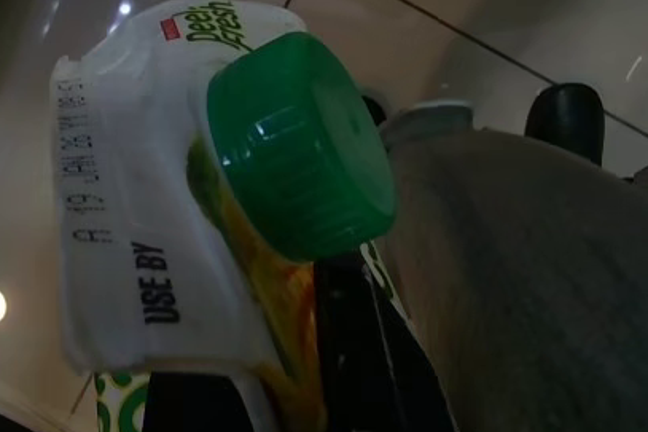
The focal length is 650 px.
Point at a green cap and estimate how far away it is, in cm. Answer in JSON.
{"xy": [295, 139], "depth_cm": 6.3}
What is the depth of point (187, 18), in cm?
10.2
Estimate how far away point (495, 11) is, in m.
0.620
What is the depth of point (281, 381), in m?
0.065
